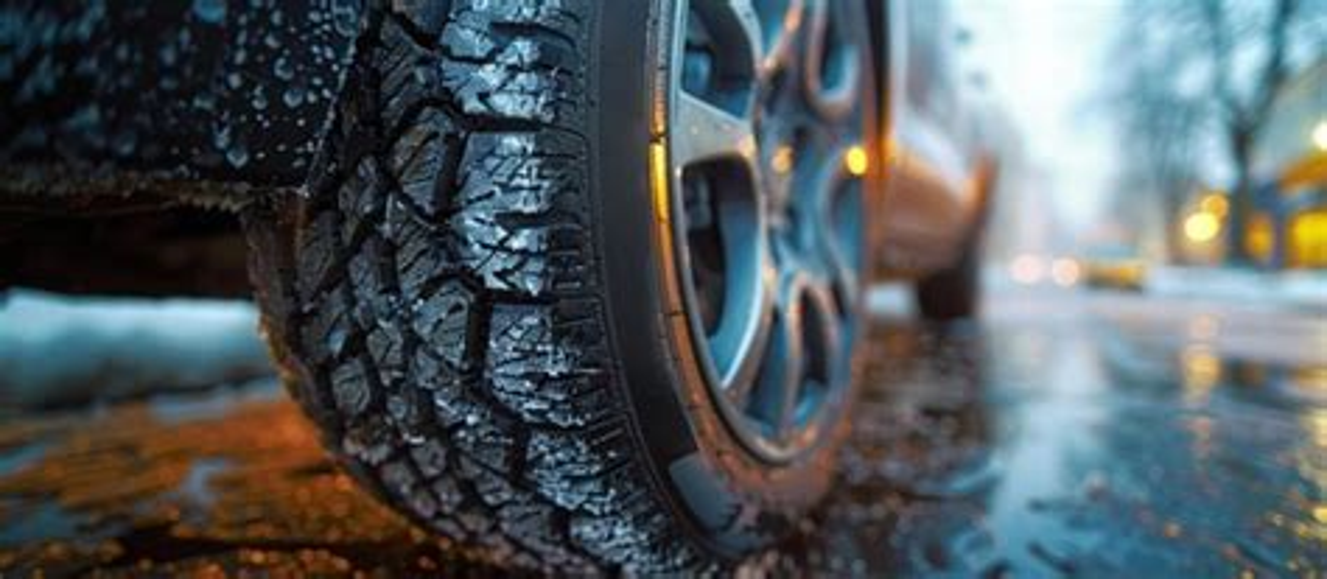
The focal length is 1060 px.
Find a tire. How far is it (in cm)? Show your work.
Location: (953, 289)
Opposite edges: (928, 317), (978, 244)
Size in pixels = sqrt((978 - 928)^2 + (317 - 244)^2) = 88 px
Physical size ≈ 35.0 cm
Distance = focal length * physical size / size in pixels = 1060 * 35.0 / 88 = 421.6 cm
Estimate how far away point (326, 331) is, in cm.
90.1
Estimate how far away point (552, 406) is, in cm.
86.7
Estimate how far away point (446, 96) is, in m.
0.843
